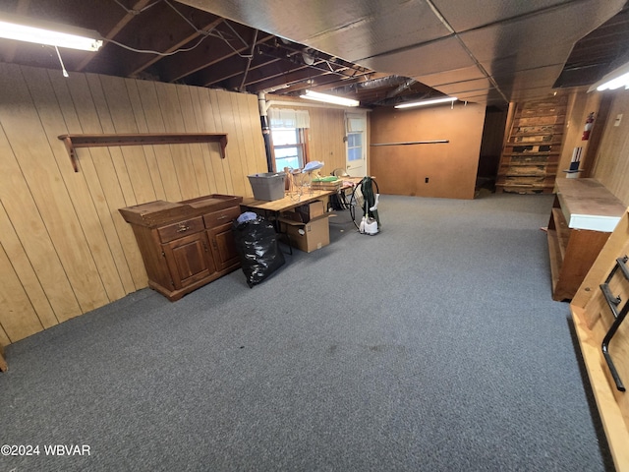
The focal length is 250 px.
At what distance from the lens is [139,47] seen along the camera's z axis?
7.22 feet

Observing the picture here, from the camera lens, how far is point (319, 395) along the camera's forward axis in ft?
5.02

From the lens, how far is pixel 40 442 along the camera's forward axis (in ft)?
4.54

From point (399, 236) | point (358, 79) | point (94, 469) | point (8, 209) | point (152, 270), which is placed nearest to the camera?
point (94, 469)

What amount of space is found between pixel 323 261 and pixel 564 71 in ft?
14.2

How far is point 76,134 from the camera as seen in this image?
2.24m

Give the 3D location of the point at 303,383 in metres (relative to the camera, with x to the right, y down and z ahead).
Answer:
(-0.07, 0.93, 1.62)

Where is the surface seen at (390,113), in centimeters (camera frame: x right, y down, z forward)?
(190, -305, 635)

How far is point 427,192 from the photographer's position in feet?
21.1

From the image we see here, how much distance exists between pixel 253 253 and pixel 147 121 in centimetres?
179

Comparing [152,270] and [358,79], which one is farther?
[358,79]

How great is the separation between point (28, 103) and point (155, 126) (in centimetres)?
93

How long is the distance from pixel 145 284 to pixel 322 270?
204cm

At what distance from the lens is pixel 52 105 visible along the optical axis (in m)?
2.15

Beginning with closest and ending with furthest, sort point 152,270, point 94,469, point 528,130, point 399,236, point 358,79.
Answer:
point 94,469 → point 152,270 → point 358,79 → point 399,236 → point 528,130

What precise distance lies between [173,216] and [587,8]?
313 cm

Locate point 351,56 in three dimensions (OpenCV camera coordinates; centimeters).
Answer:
(27, -131, 186)

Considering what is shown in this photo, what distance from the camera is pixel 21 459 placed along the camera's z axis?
131cm

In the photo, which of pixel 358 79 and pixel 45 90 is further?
pixel 358 79

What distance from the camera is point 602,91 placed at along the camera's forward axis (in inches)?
177

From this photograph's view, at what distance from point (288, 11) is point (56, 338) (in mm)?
3002

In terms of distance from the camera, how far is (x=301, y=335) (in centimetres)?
202

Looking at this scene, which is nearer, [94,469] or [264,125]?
[94,469]
